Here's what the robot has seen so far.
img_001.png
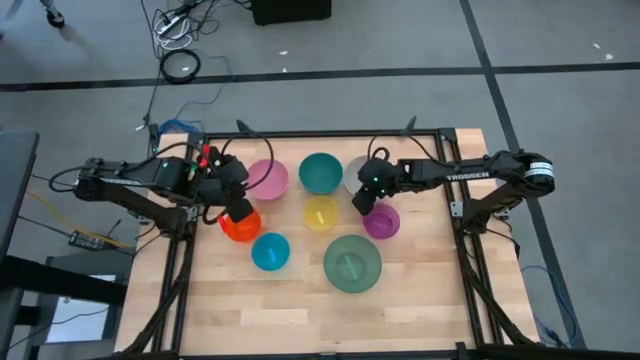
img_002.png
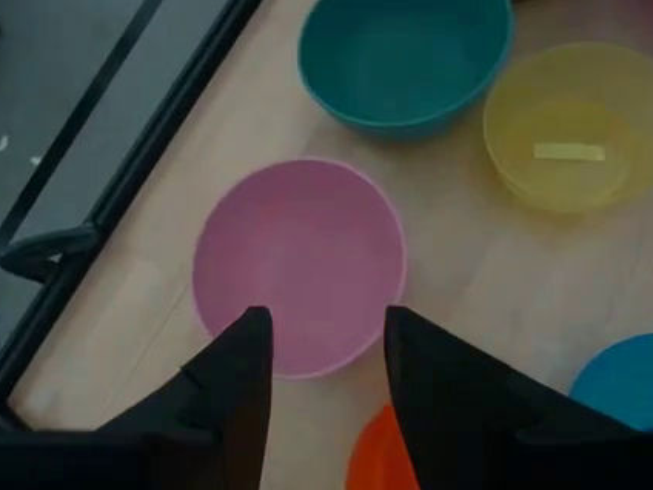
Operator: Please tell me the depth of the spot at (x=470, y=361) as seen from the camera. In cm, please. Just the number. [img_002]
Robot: 8.1
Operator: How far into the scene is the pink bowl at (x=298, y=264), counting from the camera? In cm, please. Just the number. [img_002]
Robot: 38.5
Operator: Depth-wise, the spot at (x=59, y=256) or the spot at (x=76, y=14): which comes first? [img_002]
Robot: spot at (x=59, y=256)
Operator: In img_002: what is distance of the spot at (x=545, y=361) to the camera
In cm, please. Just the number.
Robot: 34.1
